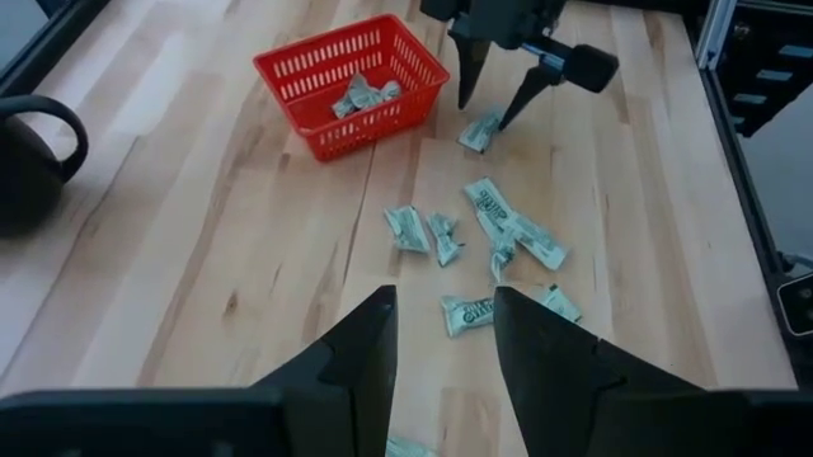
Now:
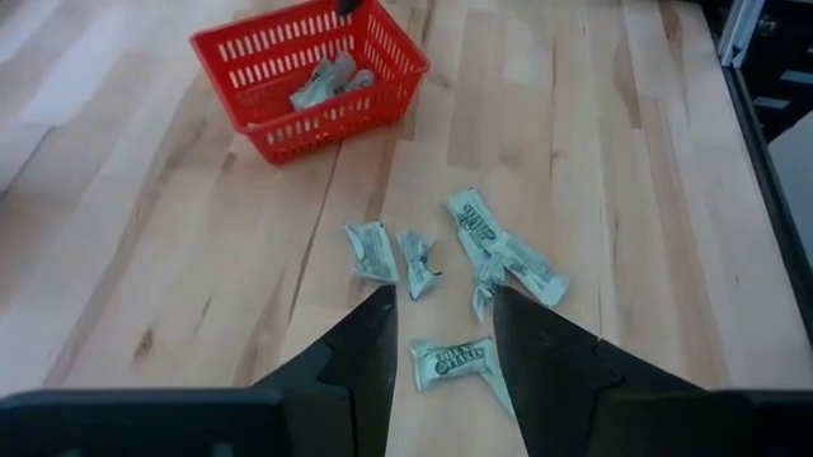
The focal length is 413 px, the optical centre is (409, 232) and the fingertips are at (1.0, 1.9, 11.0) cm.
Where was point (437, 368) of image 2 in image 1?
[464, 318]
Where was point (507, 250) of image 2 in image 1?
[517, 226]
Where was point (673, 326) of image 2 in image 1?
[656, 283]
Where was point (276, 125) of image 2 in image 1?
[327, 129]
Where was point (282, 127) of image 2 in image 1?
[332, 130]
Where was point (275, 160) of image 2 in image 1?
[323, 158]
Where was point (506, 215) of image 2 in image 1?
[515, 198]
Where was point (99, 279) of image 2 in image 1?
[190, 256]
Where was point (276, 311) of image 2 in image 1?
[332, 277]
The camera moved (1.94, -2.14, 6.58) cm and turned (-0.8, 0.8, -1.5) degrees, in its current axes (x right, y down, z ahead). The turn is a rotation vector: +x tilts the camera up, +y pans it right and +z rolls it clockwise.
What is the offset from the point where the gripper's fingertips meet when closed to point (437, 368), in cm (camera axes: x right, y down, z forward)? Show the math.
Same point in image 1: (464, 318)
Lens distortion: small
With the camera's turn undone = (464, 318) rotated by (0.8, -0.8, 1.5) degrees = (456, 313)
Disparity in y = 313 - 368 = -55 px
Pixels from centre = 313 - 232 = 81 px
Depth = (focal length · move down - pixels from centre · move ahead) / disparity = (413 · (-2.14) - 81 · 6.58) / (-55) = (-883.82 - 532.98) / (-55) = -1416.8 / (-55) = 25.8 cm
Right of the camera = (x - centre x) · depth / focal length = (437 - 409) · 25.8 / 413 = 1.7 cm
Down from the camera = (y - centre y) · depth / focal length = (368 - 232) · 25.8 / 413 = 8.5 cm
From the fingertips = (right, down, depth) - fingertips = (1.7, 8.5, 25.8) - (1.0, 1.9, 11.0) = (0.7, 6.6, 14.8) cm
Is that point where the fingertips would close? no
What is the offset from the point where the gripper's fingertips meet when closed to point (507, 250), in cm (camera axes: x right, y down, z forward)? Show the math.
Same point in image 1: (517, 226)
Lens distortion: small
With the camera's turn undone = (517, 226) rotated by (0.8, -0.8, 1.5) degrees = (511, 223)
Disparity in y = 223 - 250 = -27 px
Pixels from centre = 223 - 232 = -9 px
Depth = (focal length · move down - pixels from centre · move ahead) / disparity = (413 · (-2.14) - (-9) · 6.58) / (-27) = (-883.82 - (-59.22)) / (-27) = -824.6 / (-27) = 30.5 cm
Right of the camera = (x - centre x) · depth / focal length = (507 - 409) · 30.5 / 413 = 7.2 cm
Down from the camera = (y - centre y) · depth / focal length = (250 - 232) · 30.5 / 413 = 1.3 cm
From the fingertips = (right, down, depth) - fingertips = (7.2, 1.3, 30.5) - (1.0, 1.9, 11.0) = (6.2, -0.6, 19.5) cm
Is that point where the fingertips would close? no
